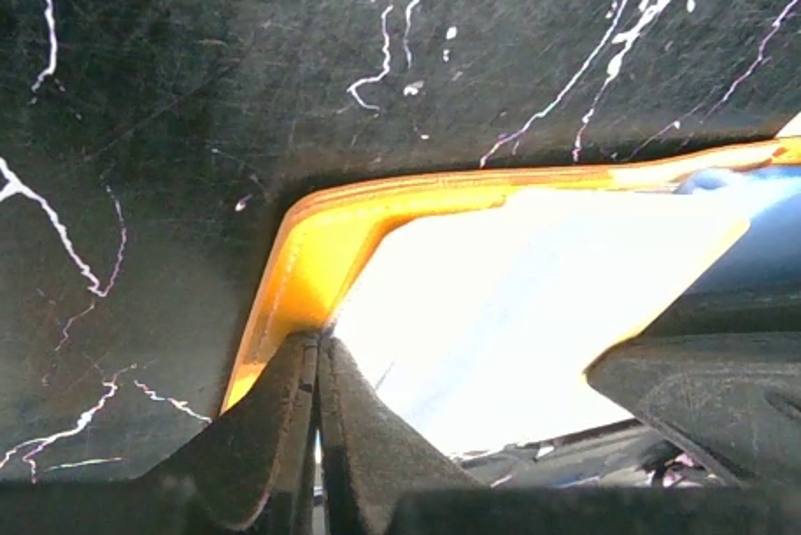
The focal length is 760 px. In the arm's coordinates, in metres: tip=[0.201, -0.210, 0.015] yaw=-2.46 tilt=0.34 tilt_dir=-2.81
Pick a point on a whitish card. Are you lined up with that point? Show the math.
Whitish card: at (509, 304)
Where the gripper would land: (307, 333)
Offset right in the picture ≈ 0.040 m
Offset up in the picture ≈ 0.003 m
Picture right, in the arm's axes = (cos(yaw), sin(yaw)) = (cos(-2.46), sin(-2.46)) = (-0.777, -0.630)
Picture up, in the arm's axes = (-sin(yaw), cos(yaw)) = (0.630, -0.777)
Move = offset right × picture right + offset up × picture up = 0.040 × (-0.777, -0.630) + 0.003 × (0.630, -0.777) = (-0.029, -0.028) m
Target = tip + move = (0.201, -0.210) + (-0.029, -0.028) = (0.172, -0.238) m
Distance to move = √((-0.029)² + (-0.028)²) = 0.040 m
Lined up (within 0.02 m)? 0.040 ≥ 0.02, so no
